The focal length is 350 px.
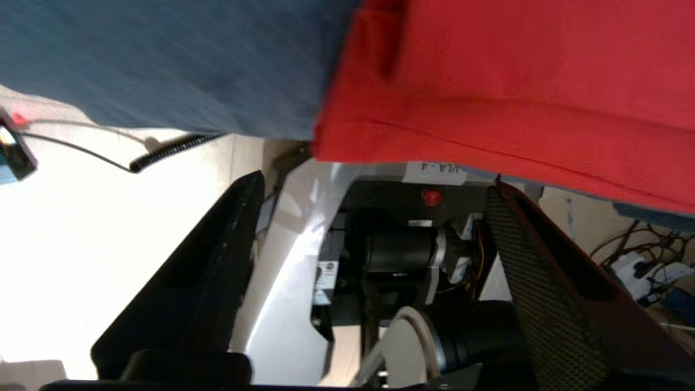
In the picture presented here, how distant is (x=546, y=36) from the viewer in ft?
0.381

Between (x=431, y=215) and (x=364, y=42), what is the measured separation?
0.480 m

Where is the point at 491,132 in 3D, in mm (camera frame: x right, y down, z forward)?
(58, -28, 144)

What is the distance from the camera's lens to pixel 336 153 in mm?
146

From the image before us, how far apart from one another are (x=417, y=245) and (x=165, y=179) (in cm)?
49.2

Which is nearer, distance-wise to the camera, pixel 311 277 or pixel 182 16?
pixel 182 16

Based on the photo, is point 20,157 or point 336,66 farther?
point 20,157

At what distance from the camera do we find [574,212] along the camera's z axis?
961mm

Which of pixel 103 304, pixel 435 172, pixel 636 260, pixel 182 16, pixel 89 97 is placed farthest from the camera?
pixel 636 260

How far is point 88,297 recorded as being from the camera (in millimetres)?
768

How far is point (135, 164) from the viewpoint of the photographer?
2.007 ft

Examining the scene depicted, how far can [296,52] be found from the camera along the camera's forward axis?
0.385 ft

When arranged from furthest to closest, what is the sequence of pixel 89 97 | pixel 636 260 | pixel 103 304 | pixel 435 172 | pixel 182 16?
pixel 636 260
pixel 103 304
pixel 435 172
pixel 89 97
pixel 182 16

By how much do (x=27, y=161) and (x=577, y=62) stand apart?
80.0cm

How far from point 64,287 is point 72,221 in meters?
0.171

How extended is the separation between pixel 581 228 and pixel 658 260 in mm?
337

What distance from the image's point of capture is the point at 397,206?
54.2 centimetres

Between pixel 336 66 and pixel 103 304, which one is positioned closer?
pixel 336 66

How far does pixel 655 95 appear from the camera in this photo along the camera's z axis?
13.7 centimetres

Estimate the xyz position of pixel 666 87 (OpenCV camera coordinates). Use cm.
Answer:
(12.3, -4.4, 13.6)

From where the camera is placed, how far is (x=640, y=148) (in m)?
0.161

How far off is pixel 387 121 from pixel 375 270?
51.9 cm

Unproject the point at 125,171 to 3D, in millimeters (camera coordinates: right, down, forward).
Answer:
(-417, -54, 656)
